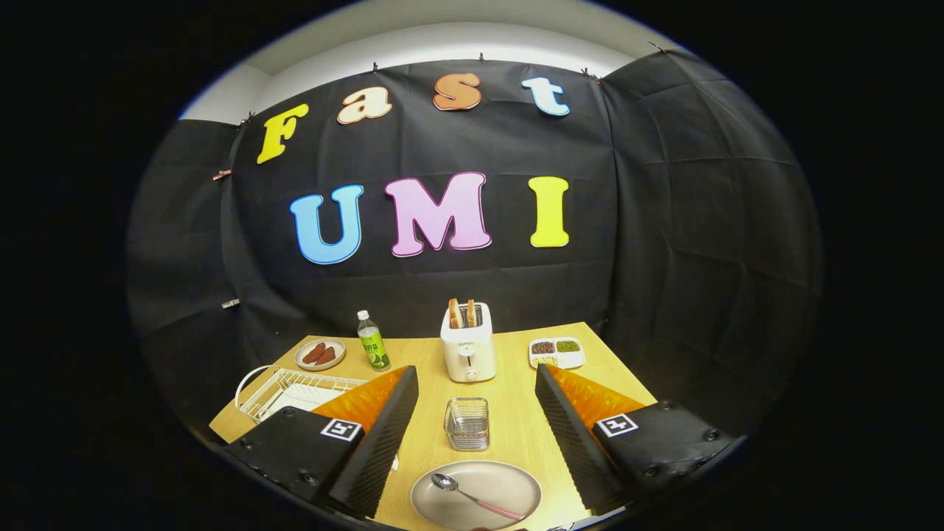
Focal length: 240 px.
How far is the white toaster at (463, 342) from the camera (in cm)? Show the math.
Physical size ~ 11.3 cm
Edge pixels: (443, 345), (492, 340)
Apparent size = sqrt((492 - 443)**2 + (345 - 340)**2) = 49 px
Depth = focal length * physical size / apparent size = 240 * 11.3 / 49 = 55.3 cm
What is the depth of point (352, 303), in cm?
82.1
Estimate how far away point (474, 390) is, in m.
0.53
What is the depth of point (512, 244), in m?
0.85
